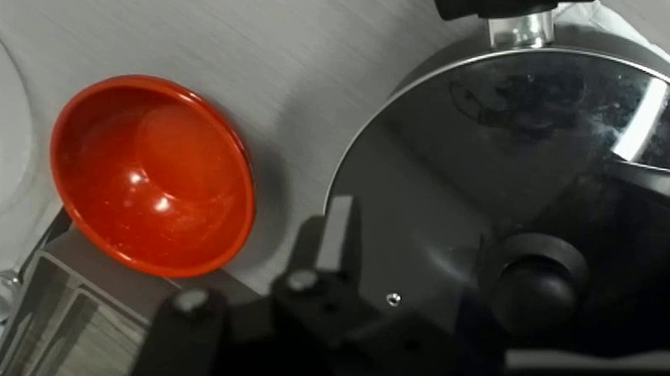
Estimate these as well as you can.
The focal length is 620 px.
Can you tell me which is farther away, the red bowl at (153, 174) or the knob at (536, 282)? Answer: red bowl
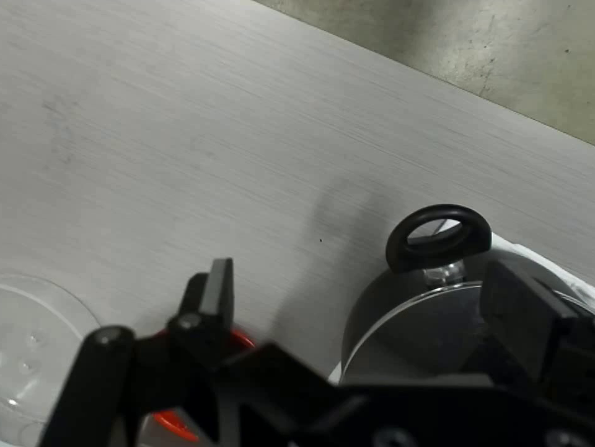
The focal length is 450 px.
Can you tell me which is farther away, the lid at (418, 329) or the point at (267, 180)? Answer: point at (267, 180)
